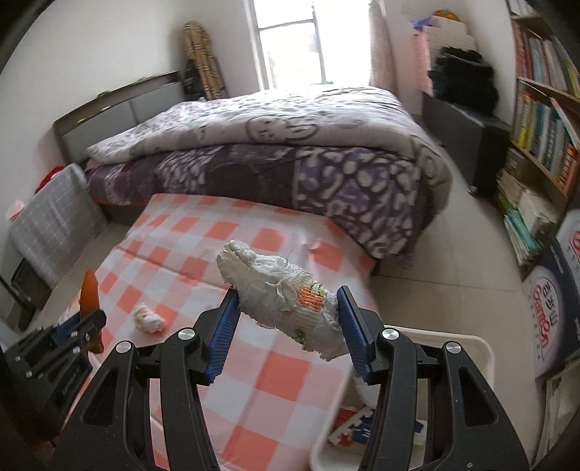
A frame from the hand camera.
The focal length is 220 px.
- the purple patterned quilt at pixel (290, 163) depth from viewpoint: 48.5 centimetres
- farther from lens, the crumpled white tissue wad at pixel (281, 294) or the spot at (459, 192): The spot at (459, 192)
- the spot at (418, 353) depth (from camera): 6.5 centimetres
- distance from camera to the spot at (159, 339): 28.5 centimetres
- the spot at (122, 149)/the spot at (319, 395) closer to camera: The spot at (319, 395)
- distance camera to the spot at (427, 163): 42.5 centimetres
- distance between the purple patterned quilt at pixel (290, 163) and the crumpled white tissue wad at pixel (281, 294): 42.3 centimetres
